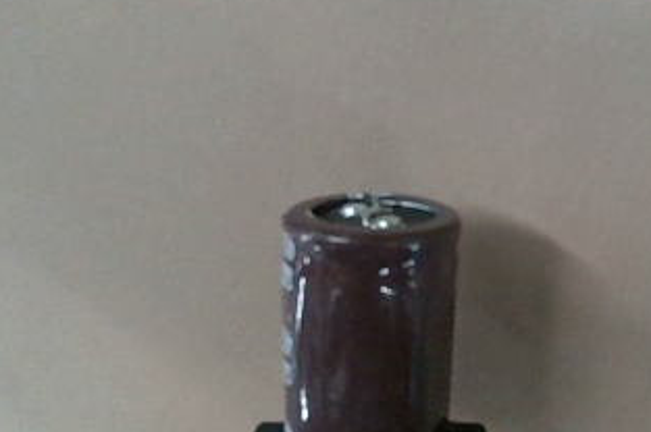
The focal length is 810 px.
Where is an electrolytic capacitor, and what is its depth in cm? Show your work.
Position in the image: (367, 258)
Edge pixels: (285, 386), (448, 386)
Size in pixels = 448 − 285 = 163 px
Real size ≈ 2.7 cm
Depth = focal length × real size ÷ size in pixels = 810 × 2.7 ÷ 163 = 13.4 cm
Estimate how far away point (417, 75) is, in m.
0.17
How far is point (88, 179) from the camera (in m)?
0.21
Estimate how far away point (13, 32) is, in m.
0.21
